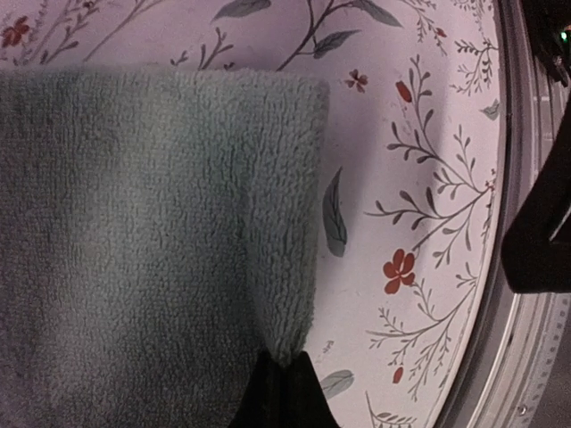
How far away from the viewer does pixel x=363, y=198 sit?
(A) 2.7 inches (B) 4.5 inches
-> B
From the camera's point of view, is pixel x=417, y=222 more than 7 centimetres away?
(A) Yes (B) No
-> A
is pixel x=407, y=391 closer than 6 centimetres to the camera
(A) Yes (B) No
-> B
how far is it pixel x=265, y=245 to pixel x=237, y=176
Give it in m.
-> 0.023 metres
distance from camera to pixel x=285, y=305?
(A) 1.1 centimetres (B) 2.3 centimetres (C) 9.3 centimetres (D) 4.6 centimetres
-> C
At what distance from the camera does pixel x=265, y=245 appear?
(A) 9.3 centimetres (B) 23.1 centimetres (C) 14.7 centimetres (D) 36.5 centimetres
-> A
